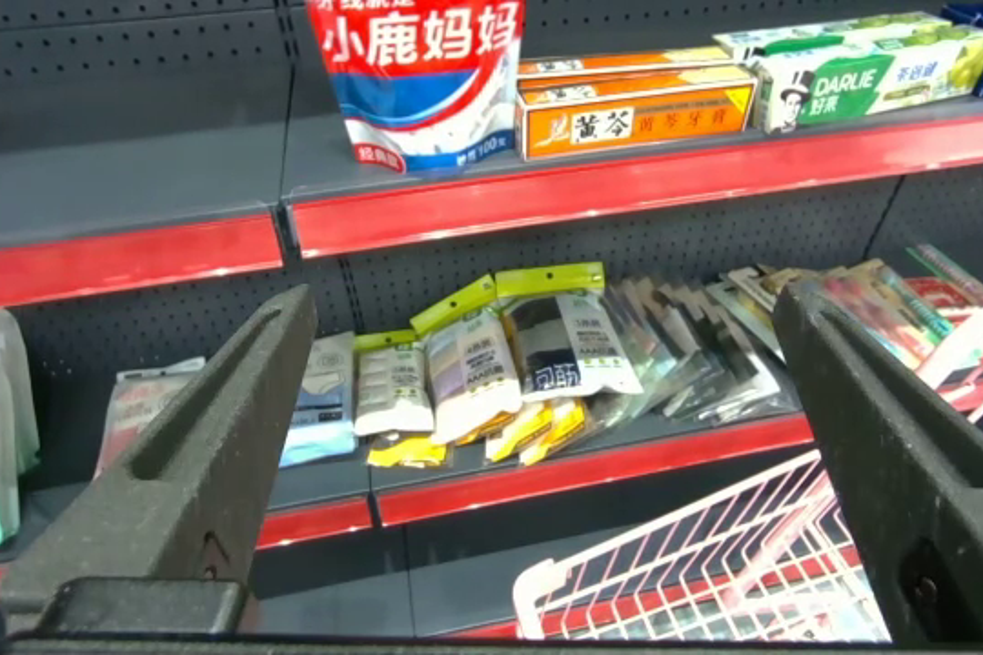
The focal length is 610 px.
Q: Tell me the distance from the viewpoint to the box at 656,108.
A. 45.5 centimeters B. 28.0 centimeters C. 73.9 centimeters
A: A. 45.5 centimeters
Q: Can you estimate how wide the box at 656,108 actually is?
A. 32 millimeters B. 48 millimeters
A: B. 48 millimeters
